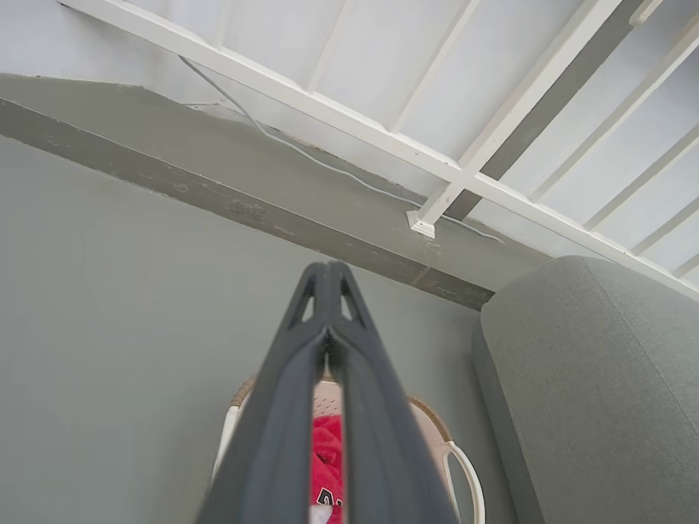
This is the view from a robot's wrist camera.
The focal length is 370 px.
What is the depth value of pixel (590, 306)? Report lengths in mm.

572 mm

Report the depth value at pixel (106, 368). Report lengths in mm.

452 mm

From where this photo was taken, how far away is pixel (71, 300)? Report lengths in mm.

480 mm

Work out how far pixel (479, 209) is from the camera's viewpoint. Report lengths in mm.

1135 mm

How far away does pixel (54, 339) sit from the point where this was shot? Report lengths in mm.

440 mm

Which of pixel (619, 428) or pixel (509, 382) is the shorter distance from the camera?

pixel (619, 428)

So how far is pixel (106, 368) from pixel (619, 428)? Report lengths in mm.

640 mm

